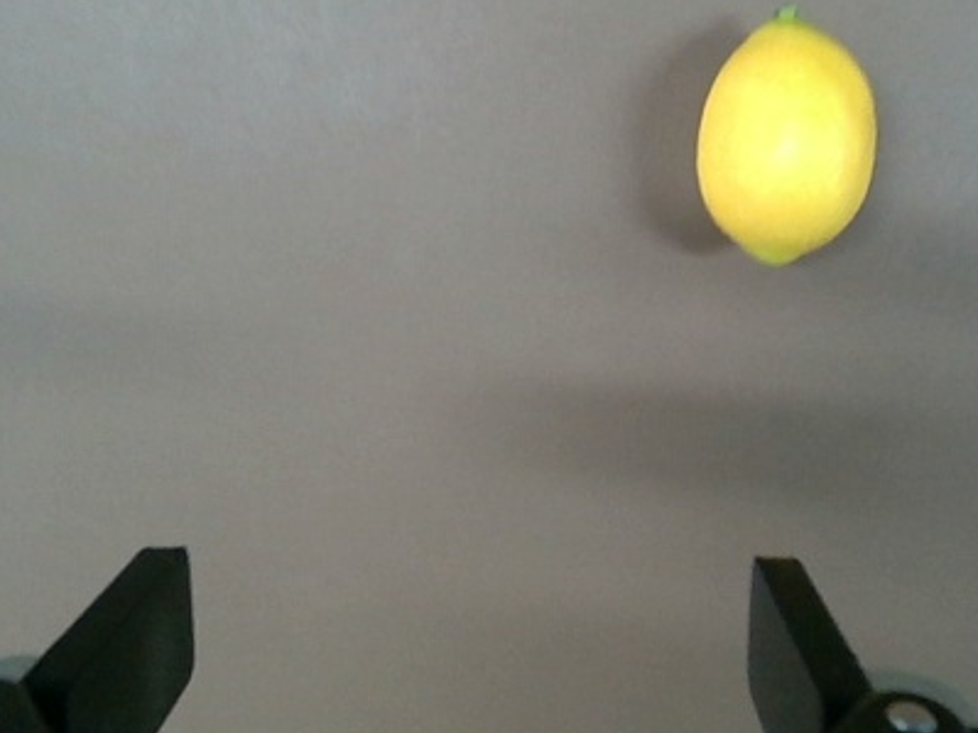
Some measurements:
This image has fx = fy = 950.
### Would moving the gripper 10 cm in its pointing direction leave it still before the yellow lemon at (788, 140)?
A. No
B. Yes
B

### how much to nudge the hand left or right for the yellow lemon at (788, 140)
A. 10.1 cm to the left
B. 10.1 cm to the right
B

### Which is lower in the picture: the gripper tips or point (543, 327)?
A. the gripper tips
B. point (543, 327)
A

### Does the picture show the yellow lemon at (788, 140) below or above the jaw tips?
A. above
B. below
A

